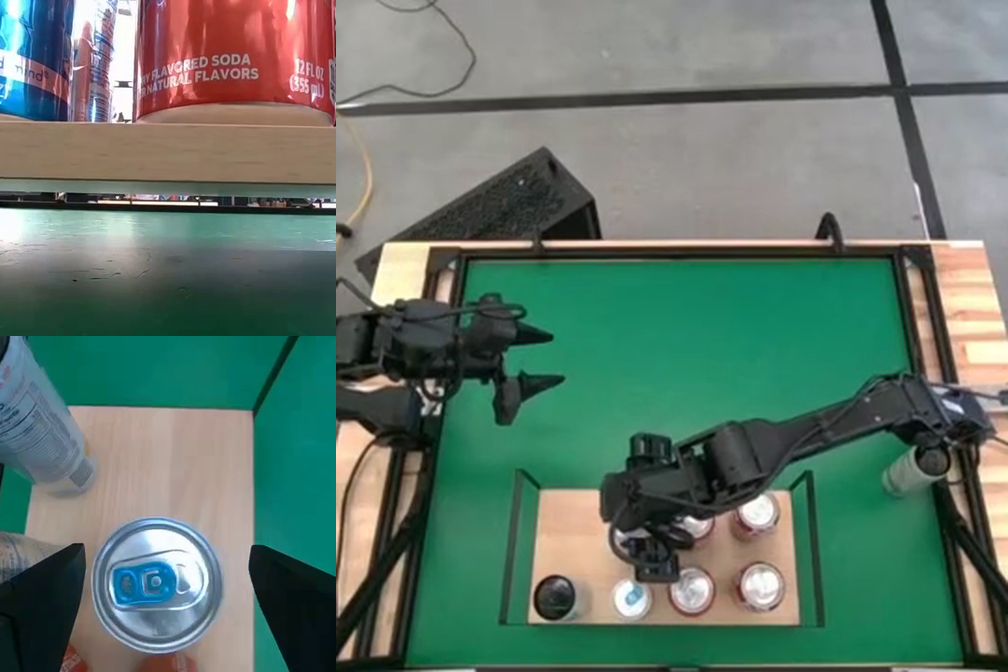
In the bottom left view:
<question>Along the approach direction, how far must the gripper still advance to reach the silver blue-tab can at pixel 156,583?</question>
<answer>0.5 cm ahead.</answer>
